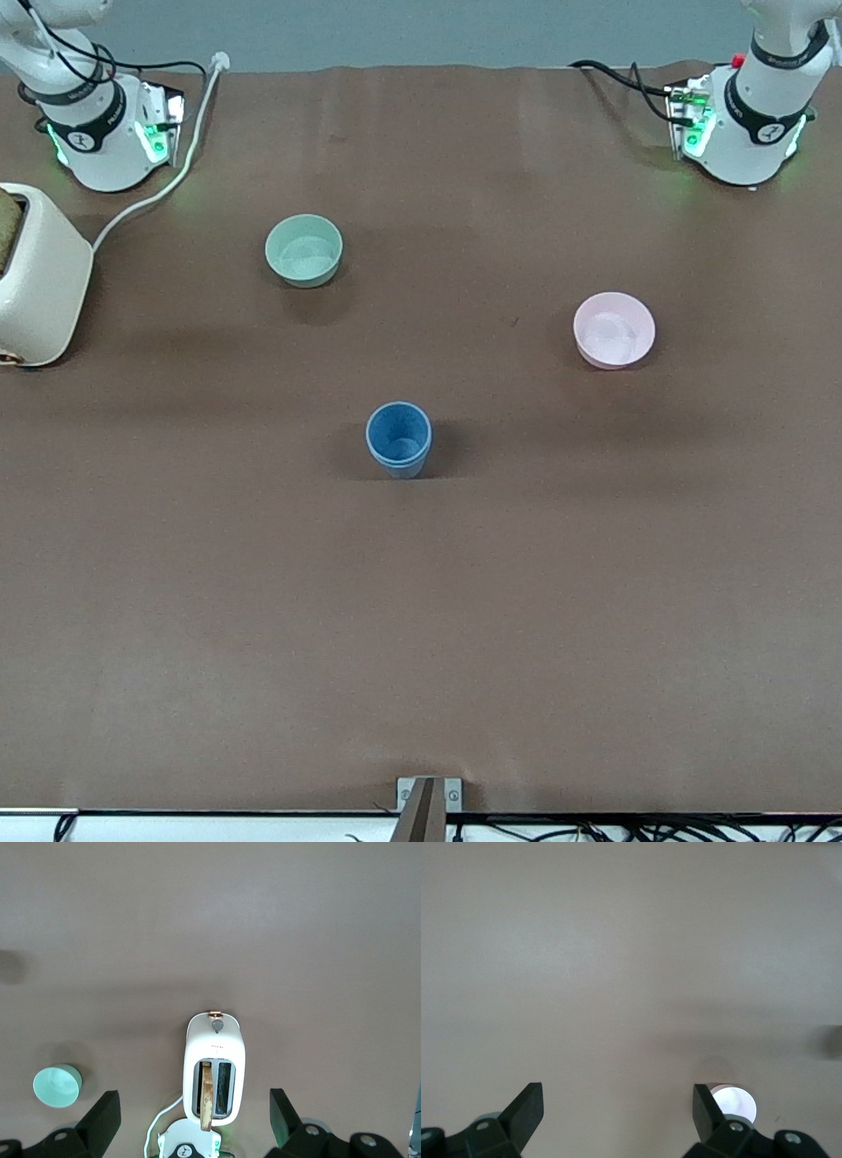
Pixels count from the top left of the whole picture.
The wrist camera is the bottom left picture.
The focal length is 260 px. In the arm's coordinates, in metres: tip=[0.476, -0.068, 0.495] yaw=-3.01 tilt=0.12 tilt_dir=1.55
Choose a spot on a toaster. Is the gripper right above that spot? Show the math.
Toaster: at (215, 1069)
Going straight down, the gripper lands at: (209, 979)
Error right in the image: about 0.013 m
Error up in the image: about -0.168 m
Image right, in the arm's axes = (cos(yaw), sin(yaw)) = (cos(-3.01), sin(-3.01)) = (-0.991, -0.131)
Image up, in the arm's axes = (-sin(yaw), cos(yaw)) = (0.131, -0.991)
Move = error right * image right + error up * image up = 0.013 * (-0.991, -0.131) + (-0.168) * (0.131, -0.991) = (-0.035, 0.165) m
New position = tip + move = (0.476, -0.068) + (-0.035, 0.165) = (0.441, 0.097) m
Length of the move = sqrt((-0.035)^2 + 0.165^2) = 0.169 m
Lined up (within 0.02 m)? 0.169 >= 0.02, so no
